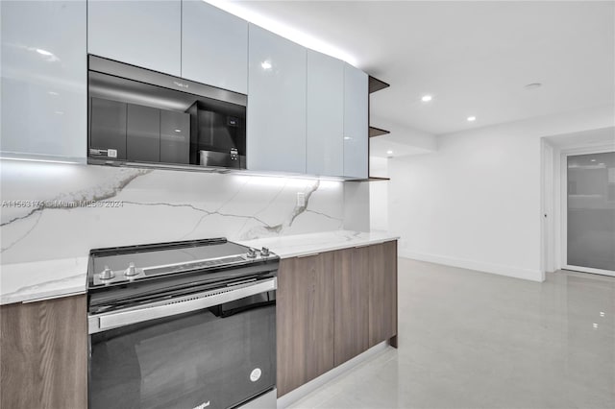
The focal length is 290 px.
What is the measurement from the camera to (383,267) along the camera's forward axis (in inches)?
95.0

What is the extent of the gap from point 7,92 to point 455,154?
5841mm

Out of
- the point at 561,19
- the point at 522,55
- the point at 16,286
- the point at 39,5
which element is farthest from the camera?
the point at 522,55

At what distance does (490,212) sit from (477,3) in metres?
4.00

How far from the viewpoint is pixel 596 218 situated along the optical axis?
15.7 feet

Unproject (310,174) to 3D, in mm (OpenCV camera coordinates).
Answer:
(27, -244, 2307)

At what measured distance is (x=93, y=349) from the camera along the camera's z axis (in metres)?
1.16

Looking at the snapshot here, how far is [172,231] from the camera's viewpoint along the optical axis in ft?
6.36

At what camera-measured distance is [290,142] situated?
2129 millimetres

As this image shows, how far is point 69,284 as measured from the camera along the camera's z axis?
1.12 metres

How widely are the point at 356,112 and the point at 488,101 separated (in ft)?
7.31

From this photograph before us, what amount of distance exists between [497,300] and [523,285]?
0.96 m

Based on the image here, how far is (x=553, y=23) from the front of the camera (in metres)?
2.06

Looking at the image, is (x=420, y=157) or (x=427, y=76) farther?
(x=420, y=157)

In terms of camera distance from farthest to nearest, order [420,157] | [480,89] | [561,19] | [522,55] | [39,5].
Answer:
[420,157]
[480,89]
[522,55]
[561,19]
[39,5]

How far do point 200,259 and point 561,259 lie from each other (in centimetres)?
634

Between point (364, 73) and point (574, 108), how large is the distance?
3440 millimetres

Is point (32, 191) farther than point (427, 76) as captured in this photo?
No

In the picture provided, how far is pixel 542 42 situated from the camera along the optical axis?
2307 mm

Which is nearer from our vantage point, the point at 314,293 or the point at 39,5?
the point at 39,5

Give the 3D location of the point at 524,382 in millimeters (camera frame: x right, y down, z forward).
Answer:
(1528, 1257, 2020)

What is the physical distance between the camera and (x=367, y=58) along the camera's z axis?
2.55 meters

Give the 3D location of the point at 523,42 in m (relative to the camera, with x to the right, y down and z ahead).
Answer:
(1.74, -1.31, 2.31)
